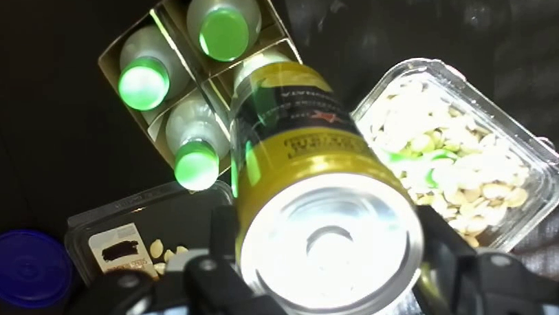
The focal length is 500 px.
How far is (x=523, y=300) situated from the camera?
0.342ft

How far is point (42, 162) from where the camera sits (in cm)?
45.2

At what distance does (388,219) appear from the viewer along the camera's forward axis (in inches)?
6.24

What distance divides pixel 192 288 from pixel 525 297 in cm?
7.0

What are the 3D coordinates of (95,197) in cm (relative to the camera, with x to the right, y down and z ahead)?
(-17.7, 3.8, 46.8)

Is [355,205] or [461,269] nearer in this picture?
[461,269]

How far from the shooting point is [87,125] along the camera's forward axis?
44.4 centimetres

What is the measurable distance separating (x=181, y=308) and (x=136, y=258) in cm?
40.0

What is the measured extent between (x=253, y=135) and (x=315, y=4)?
0.27 meters

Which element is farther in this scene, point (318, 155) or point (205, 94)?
point (205, 94)

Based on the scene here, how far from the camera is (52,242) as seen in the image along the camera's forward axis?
0.47 m

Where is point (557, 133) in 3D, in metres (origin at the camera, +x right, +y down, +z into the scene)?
(0.249, -0.021, 0.482)

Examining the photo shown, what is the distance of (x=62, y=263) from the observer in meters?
0.49

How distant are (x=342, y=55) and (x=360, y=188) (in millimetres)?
306

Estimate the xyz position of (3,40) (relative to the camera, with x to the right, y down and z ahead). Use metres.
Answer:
(-0.234, -0.099, 0.412)

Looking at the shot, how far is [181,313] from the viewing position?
4.48 inches

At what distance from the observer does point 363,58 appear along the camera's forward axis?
446mm

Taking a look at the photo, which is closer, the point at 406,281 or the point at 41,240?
the point at 406,281

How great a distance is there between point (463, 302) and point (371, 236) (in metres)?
0.04

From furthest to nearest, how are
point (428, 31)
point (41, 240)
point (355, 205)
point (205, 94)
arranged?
point (41, 240) > point (428, 31) > point (205, 94) > point (355, 205)

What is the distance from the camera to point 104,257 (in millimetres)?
486

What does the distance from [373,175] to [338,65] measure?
30.6 cm

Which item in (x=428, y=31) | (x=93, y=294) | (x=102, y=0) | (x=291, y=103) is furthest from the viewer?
(x=428, y=31)
